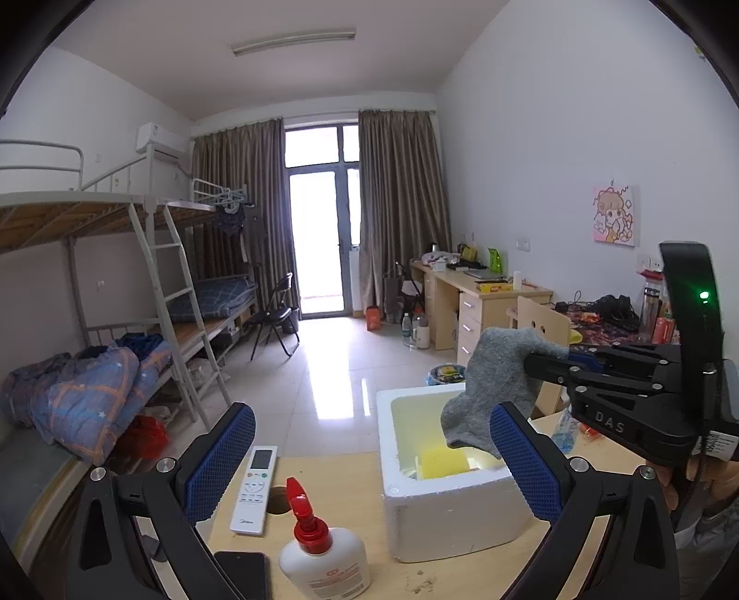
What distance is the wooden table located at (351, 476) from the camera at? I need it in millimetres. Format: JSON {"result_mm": 414}
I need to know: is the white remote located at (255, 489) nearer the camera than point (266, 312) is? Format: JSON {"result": true}
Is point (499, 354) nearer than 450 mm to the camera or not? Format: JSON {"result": true}
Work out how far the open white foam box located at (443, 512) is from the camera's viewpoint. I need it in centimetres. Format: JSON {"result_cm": 21.3}
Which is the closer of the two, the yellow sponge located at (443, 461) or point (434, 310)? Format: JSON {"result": "yellow sponge located at (443, 461)"}
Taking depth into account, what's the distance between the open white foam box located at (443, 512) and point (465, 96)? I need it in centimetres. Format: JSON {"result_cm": 338.4}
